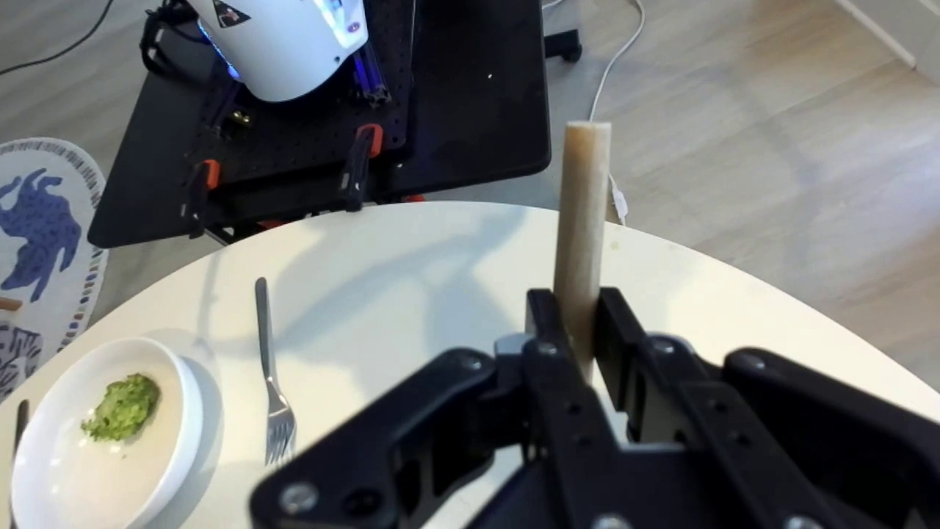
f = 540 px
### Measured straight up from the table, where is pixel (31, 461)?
Relative to the table, the height of pixel (31, 461) is 4.0 centimeters.

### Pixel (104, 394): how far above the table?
Measured up from the table, pixel (104, 394) is at 2.3 centimeters.

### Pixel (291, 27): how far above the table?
Pixel (291, 27) is 9.2 centimeters above the table.

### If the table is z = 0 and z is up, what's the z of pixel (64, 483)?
Relative to the table, the height of pixel (64, 483) is 1.9 centimeters.

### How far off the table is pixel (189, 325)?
Relative to the table, the height of pixel (189, 325) is 0.0 centimeters.

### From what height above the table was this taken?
The camera is 41.4 centimeters above the table.

